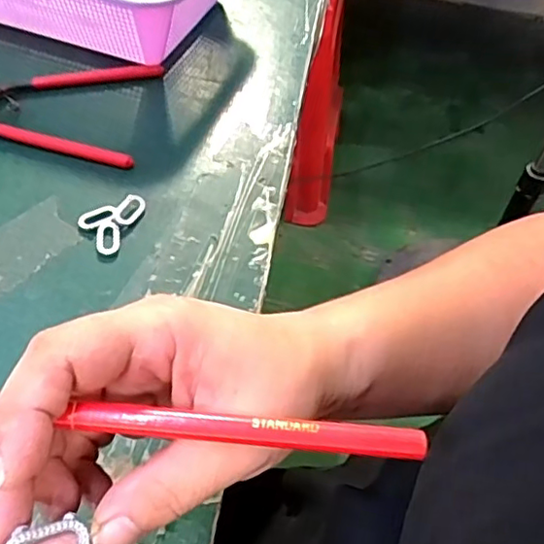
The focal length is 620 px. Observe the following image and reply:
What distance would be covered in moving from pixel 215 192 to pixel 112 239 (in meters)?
0.076

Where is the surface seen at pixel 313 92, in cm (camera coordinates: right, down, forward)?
(8.9, -38.4, 130.4)

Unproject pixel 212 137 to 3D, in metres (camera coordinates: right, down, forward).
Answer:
(-0.043, -0.097, 0.441)

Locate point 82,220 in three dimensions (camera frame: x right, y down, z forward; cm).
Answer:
(-11.7, -3.2, 37.9)

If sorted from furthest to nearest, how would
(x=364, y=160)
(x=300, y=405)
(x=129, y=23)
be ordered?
1. (x=364, y=160)
2. (x=129, y=23)
3. (x=300, y=405)

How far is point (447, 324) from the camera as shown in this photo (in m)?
0.280

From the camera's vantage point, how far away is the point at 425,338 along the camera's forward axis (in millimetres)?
272

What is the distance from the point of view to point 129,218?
0.382 m

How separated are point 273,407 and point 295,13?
0.452 metres

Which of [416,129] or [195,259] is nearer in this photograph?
[195,259]

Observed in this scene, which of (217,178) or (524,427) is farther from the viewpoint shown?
(217,178)

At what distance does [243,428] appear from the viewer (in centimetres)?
19.1

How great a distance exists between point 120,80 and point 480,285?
314mm

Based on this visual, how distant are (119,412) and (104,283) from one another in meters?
0.174

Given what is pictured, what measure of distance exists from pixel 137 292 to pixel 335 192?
1.115 meters

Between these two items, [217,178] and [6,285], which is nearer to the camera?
[6,285]

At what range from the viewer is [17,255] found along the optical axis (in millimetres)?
362

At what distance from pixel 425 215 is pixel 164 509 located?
1.369 meters

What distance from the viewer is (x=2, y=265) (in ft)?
1.171

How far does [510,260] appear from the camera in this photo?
0.314 meters

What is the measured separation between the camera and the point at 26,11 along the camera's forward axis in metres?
0.468

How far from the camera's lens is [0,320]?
0.334 meters

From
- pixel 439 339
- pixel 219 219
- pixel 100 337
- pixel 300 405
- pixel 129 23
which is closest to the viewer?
pixel 100 337
